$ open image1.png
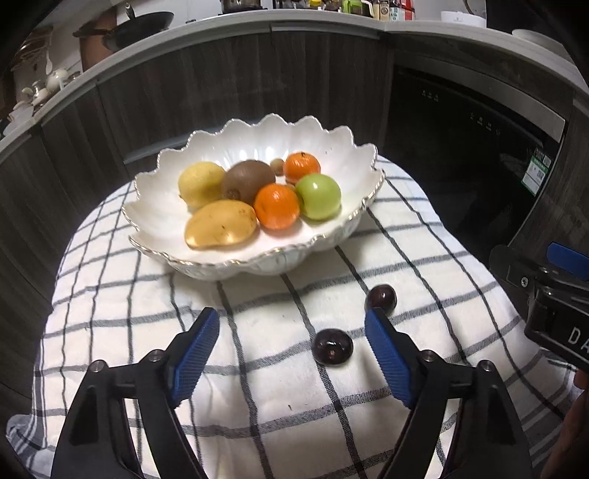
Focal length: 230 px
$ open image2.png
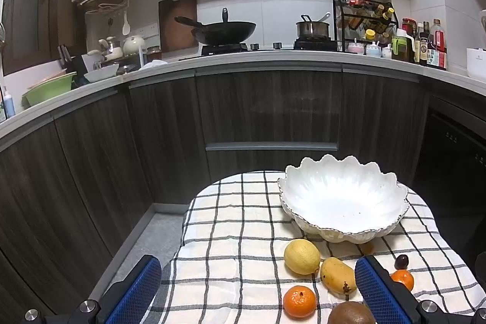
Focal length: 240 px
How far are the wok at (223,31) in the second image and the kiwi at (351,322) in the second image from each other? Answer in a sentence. Measured point to point, the wok at (223,31) in the second image and the kiwi at (351,322) in the second image are 45in apart.
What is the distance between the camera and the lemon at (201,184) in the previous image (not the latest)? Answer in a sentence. From the lens, the lemon at (201,184) in the previous image (not the latest) is about 9in away.
